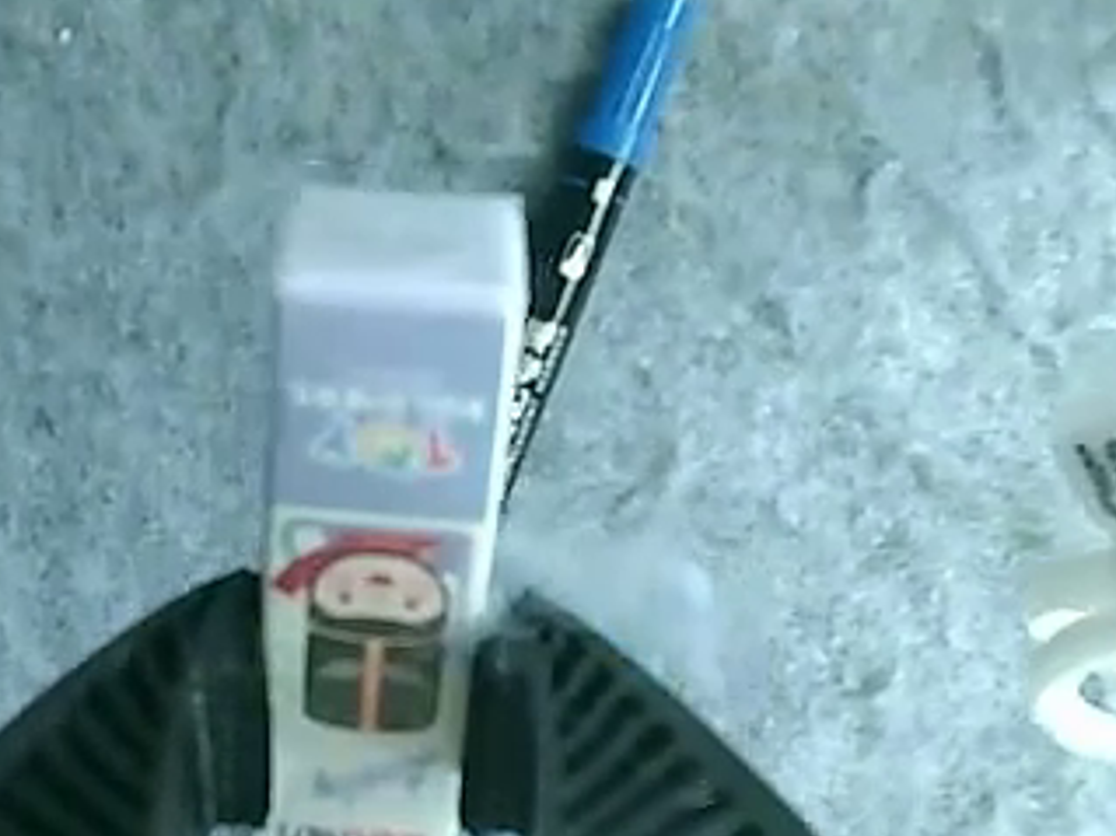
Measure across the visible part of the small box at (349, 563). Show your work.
Actual size ≈ 1.6 cm
Opposite edges: (267, 559), (487, 570)
Size in the image = √((487 − 267)² + (570 − 559)²) = 220 px
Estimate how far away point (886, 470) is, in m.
0.235
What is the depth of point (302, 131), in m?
0.214
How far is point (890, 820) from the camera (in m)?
0.239
